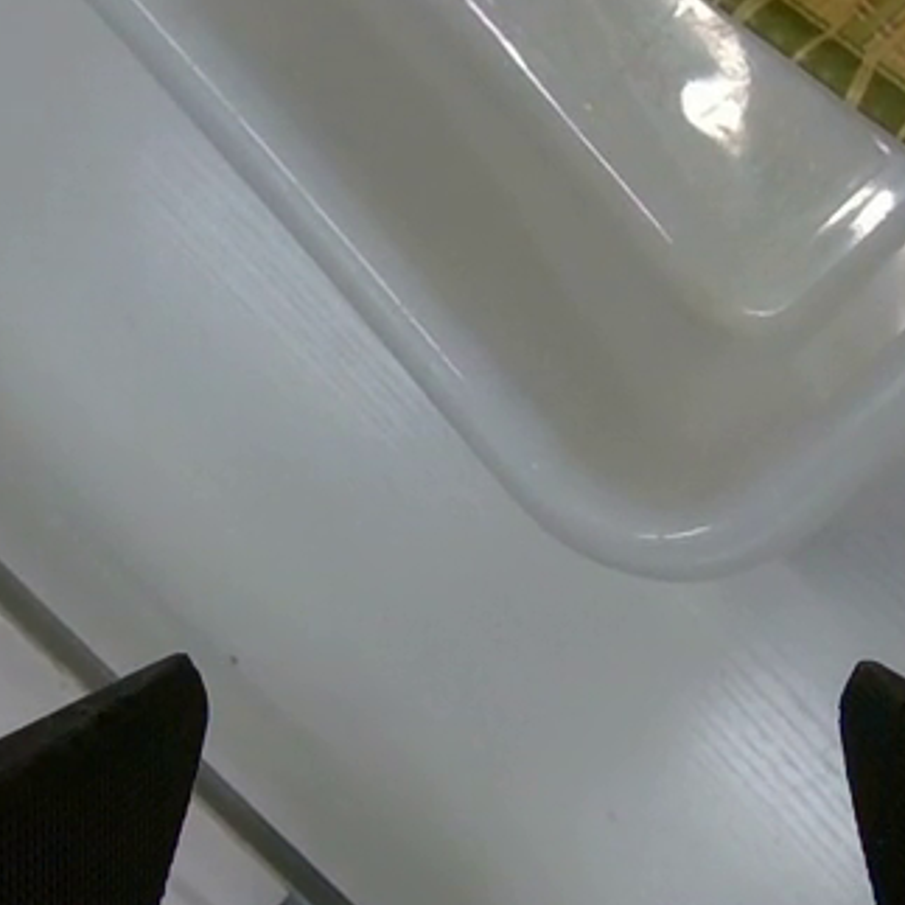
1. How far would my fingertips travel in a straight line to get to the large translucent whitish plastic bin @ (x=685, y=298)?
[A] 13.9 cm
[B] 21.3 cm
B
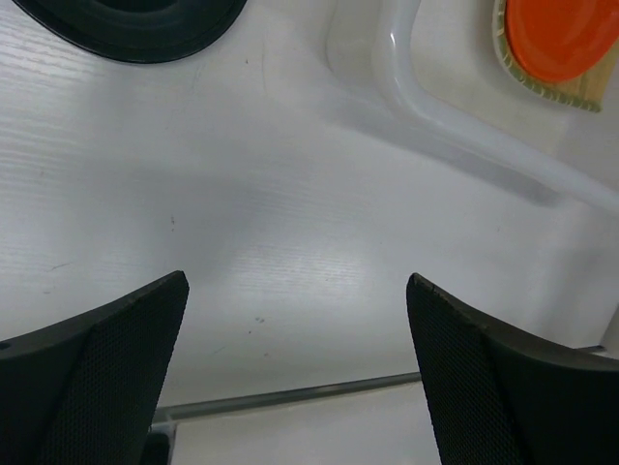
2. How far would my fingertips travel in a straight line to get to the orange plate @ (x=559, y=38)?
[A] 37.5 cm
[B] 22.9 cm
A
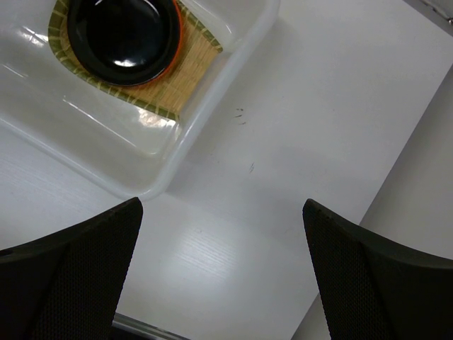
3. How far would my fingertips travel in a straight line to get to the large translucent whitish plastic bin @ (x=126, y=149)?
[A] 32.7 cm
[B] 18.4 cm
A
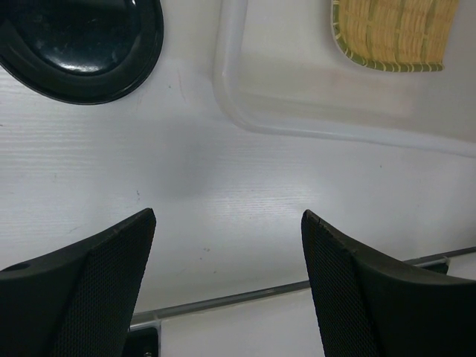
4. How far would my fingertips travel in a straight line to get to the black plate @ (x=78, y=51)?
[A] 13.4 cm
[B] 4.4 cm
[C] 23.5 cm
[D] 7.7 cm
C
